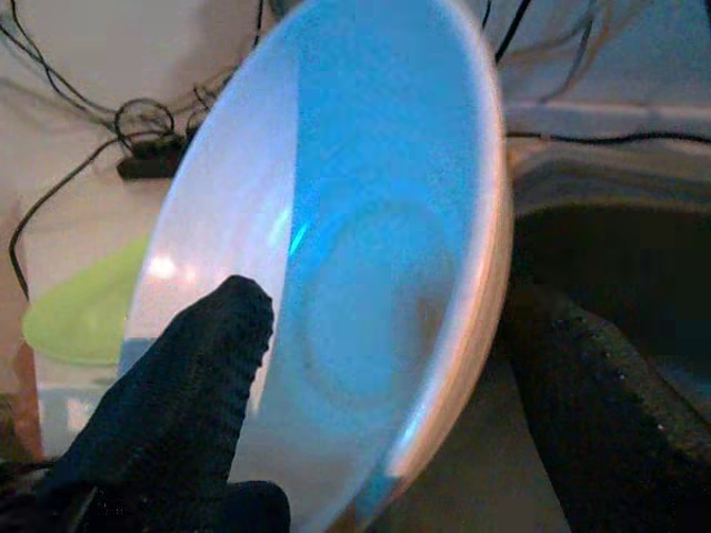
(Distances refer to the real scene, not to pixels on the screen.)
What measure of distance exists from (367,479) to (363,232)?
10.2cm

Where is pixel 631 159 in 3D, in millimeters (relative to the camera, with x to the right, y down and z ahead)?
(260, -96, 409)

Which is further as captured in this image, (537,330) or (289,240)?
(289,240)

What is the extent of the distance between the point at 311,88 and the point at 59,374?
0.291 metres

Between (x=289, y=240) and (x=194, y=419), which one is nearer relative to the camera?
(x=194, y=419)

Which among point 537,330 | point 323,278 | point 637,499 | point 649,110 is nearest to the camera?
point 637,499

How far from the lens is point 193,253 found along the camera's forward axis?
193 millimetres

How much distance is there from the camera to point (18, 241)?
23.54 inches

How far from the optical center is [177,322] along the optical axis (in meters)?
0.080

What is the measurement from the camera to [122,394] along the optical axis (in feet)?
0.213

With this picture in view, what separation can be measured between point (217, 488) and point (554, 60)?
0.510 m

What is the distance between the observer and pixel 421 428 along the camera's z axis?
7.1 centimetres

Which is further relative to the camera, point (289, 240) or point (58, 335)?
point (58, 335)

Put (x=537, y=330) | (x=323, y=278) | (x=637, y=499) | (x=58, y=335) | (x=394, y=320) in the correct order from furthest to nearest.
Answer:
(x=58, y=335), (x=323, y=278), (x=394, y=320), (x=537, y=330), (x=637, y=499)

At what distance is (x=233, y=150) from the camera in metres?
0.186

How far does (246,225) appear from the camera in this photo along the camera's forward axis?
0.193 metres

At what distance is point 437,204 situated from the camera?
130 mm

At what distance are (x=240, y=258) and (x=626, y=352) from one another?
0.156 meters

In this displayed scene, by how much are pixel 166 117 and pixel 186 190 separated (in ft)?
2.192

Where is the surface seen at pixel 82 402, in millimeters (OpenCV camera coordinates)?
(-179, 93, 293)

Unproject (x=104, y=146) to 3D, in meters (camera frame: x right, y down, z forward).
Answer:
(-0.413, -0.193, 0.737)

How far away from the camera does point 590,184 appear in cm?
39.2
